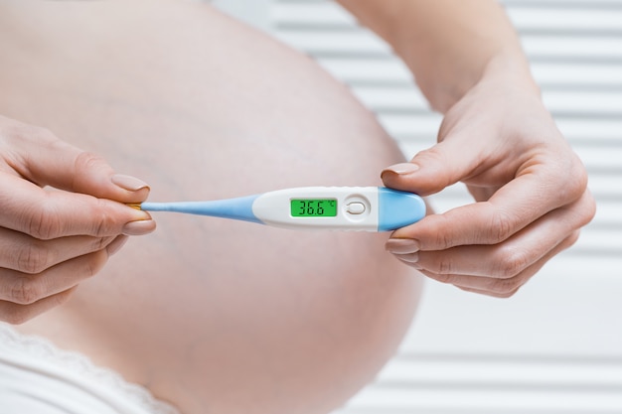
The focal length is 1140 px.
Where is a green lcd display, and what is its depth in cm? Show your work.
Pixel: (314, 207)
Opposite edges: (291, 207), (336, 207)
Span in the image = 336 - 291 = 45 px
Physical span ≈ 2.0 cm
Distance = focal length · physical span / span in the image = 1140 · 2.0 / 45 = 50.7 cm
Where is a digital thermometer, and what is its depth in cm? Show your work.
Pixel: (312, 208)
Opposite edges: (137, 207), (423, 208)
Span in the image = √((423 - 137)² + (208 - 207)²) = 286 px
Physical span ≈ 12.7 cm
Distance = focal length · physical span / span in the image = 1140 · 12.7 / 286 = 50.6 cm
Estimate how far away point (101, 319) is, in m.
0.55
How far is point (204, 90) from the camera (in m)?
0.60
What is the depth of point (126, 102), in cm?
57.9
